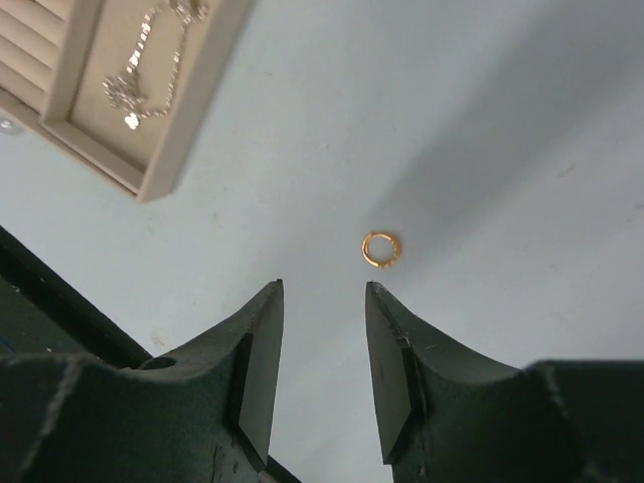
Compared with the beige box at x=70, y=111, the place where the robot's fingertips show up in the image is lower.
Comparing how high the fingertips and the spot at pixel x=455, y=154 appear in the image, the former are lower.
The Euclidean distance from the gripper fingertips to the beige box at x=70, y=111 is 220 mm.
